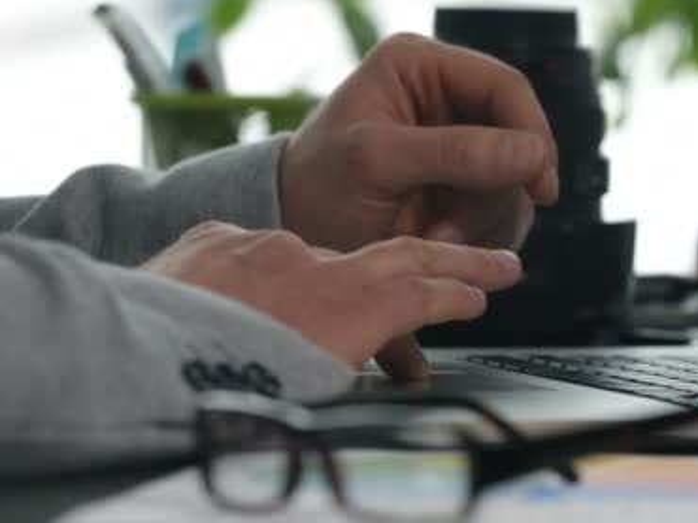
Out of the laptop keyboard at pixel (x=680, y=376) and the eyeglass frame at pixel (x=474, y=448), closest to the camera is the eyeglass frame.
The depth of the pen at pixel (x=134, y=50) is 179.5 cm.
